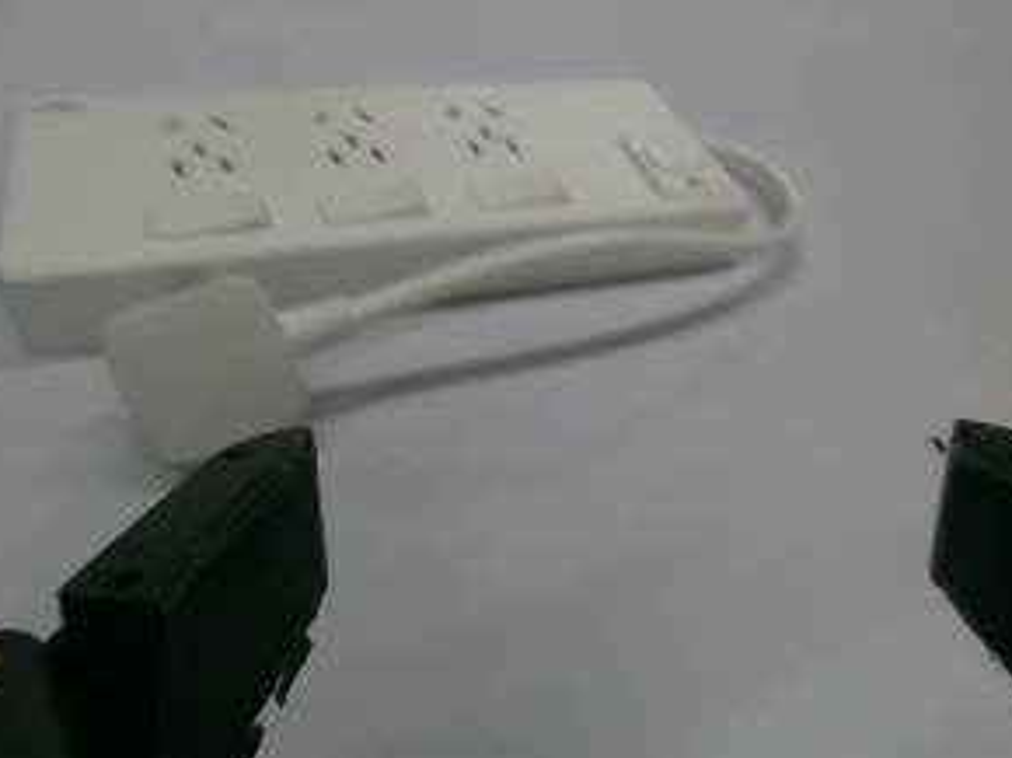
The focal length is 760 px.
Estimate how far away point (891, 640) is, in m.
0.174
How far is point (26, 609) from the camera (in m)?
0.151
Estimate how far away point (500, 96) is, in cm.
27.0
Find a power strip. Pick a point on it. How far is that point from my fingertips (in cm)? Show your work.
Where the fingertips would meet: at (613, 470), depth ≈ 11.4 cm
Power strip: at (329, 190), depth ≈ 21.6 cm
Forward = object depth - fingertip depth = 21.6 - 11.4 = 10.2 cm
Right of the fingertips ≈ -7.2 cm
Down from the fingertips ≈ -7.3 cm
Straight-line distance = √(forward² + right² + down²) = √(10.2² + (-7.2)² + (-7.3)²) = 14.5 cm
